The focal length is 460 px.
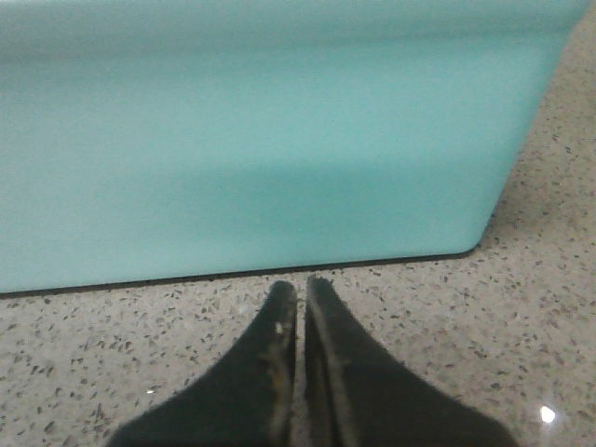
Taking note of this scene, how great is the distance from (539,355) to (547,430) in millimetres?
25

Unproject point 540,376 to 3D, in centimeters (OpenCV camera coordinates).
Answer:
(7.4, 5.3, 14.2)

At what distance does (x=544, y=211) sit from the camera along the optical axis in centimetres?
20.2

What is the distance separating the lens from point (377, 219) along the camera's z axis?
159 millimetres

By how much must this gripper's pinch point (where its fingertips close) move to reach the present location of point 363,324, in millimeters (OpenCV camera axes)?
(23, 8, 42)

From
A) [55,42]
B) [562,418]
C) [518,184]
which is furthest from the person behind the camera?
[518,184]

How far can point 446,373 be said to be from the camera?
14.3 centimetres

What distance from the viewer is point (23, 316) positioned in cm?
16.5

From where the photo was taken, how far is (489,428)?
0.175ft

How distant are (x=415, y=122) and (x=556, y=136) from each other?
16.0 centimetres

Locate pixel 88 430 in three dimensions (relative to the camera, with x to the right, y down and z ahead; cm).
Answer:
(-6.0, 6.5, 13.3)

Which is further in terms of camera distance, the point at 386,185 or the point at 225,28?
the point at 386,185

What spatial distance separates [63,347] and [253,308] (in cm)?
6.4

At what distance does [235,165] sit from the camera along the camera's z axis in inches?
5.40

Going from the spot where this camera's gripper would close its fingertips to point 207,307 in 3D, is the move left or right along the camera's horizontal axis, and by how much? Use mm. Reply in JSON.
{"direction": "left", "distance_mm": 32}

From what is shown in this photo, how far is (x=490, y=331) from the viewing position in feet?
0.509

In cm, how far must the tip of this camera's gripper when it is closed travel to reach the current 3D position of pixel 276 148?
5.3

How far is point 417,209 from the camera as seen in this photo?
0.158m

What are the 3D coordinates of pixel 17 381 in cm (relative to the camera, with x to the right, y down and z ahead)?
(-8.9, 5.6, 14.6)

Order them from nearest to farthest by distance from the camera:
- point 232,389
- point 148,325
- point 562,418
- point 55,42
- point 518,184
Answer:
point 232,389, point 55,42, point 562,418, point 148,325, point 518,184

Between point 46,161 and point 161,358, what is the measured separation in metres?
0.070

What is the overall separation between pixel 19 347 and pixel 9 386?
0.046ft

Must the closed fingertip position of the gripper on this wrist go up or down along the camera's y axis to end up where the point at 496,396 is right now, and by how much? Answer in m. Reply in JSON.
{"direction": "down", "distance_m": 0.024}

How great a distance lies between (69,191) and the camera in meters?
0.137

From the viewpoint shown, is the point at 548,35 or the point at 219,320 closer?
the point at 548,35

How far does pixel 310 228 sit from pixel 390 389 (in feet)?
0.316
